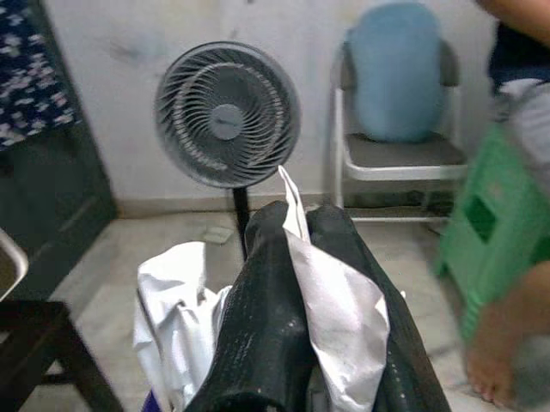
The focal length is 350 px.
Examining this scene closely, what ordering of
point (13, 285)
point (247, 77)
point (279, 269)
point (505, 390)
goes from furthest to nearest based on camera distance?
point (505, 390) > point (247, 77) > point (13, 285) > point (279, 269)

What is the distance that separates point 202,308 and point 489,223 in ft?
3.216

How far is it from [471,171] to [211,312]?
106.7 centimetres

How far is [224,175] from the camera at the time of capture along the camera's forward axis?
2.181ft

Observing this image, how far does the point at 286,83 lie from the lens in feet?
2.012

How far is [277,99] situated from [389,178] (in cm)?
53.9

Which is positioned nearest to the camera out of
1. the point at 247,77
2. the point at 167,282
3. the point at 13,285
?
the point at 167,282

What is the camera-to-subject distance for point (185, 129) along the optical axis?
0.636 meters

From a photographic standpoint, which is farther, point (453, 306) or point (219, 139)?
point (453, 306)

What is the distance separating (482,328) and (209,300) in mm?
929

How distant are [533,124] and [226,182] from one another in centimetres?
57.3

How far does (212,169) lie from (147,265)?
0.568 meters

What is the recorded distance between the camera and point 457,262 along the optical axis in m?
1.021

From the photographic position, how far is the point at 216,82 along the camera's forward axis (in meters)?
0.609

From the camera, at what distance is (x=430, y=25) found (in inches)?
44.52

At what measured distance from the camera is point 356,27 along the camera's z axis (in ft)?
3.898

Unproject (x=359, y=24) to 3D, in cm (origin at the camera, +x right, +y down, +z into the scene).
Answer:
(28.8, -60.3, 117.7)

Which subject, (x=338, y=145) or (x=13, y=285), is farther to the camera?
(x=338, y=145)

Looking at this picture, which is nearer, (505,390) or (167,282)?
(167,282)

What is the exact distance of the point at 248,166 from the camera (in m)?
0.661

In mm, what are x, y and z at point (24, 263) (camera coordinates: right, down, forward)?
(-383, 92, 539)

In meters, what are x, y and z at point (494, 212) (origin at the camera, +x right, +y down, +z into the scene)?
(0.550, 0.023, 0.873)

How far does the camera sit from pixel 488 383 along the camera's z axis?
2.728 ft
